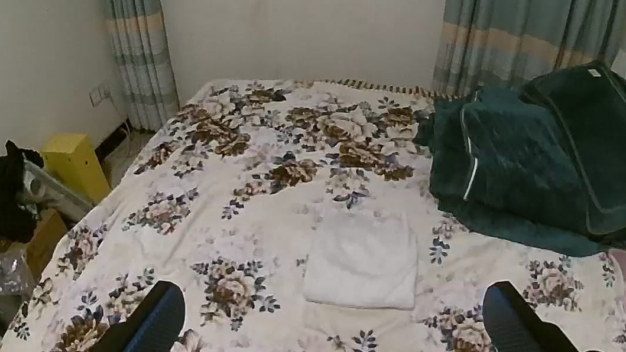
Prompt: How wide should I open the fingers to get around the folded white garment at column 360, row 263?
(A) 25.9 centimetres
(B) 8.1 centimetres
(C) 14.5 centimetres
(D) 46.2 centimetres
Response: A

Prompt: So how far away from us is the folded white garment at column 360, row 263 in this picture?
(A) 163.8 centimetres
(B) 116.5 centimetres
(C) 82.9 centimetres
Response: C

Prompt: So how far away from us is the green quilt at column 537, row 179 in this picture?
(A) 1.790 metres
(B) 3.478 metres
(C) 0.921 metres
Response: C

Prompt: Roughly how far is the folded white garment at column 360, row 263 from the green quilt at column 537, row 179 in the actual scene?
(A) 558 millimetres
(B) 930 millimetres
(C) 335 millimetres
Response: A

